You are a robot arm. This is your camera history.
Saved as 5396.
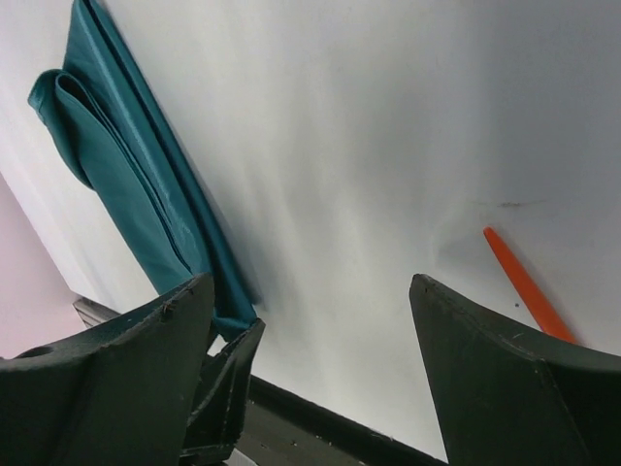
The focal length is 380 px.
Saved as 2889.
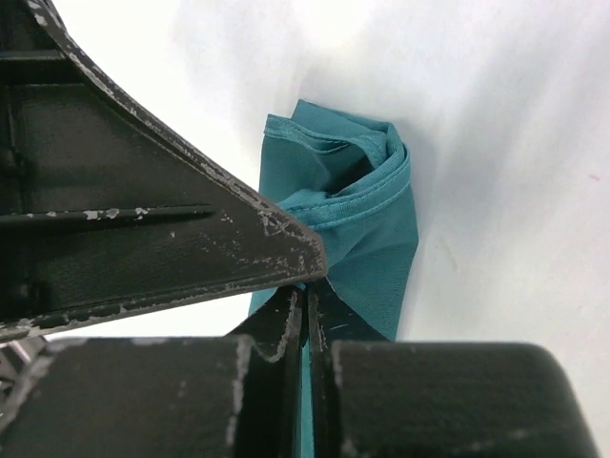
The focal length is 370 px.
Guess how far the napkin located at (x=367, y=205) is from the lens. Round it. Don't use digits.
fourteen centimetres
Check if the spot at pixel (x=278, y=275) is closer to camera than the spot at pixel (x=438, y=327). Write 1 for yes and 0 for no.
1
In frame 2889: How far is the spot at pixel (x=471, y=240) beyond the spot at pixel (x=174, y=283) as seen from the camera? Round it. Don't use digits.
six centimetres
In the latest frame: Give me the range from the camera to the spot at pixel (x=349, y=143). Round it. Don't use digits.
fifteen centimetres
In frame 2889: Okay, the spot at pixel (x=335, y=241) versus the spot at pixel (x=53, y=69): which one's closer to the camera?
the spot at pixel (x=53, y=69)
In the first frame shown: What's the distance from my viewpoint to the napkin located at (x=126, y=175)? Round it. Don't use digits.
thirty-one centimetres
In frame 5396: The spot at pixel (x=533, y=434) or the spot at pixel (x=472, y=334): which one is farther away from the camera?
the spot at pixel (x=472, y=334)
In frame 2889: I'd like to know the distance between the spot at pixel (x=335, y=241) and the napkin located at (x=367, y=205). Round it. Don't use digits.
two centimetres
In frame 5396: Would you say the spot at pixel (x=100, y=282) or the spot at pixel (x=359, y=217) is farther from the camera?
the spot at pixel (x=100, y=282)
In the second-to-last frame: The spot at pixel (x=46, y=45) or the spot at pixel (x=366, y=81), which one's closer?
the spot at pixel (x=366, y=81)
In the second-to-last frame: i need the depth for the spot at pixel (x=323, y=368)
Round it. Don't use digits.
twenty-six centimetres
